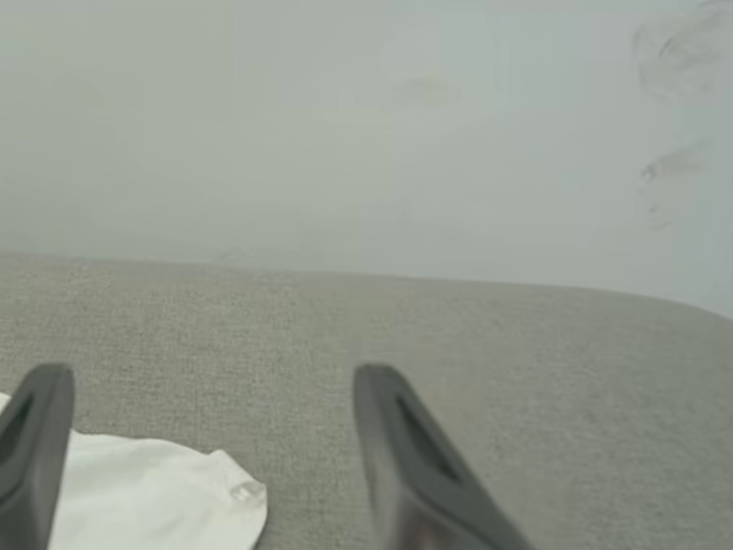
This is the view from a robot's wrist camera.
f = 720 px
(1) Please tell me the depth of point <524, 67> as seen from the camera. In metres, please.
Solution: 0.581 m
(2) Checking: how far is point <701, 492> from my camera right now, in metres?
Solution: 0.309 m
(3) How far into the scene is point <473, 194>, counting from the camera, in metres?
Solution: 0.623 m
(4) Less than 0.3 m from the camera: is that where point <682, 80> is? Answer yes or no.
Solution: no
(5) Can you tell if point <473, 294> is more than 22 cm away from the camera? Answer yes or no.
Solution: yes
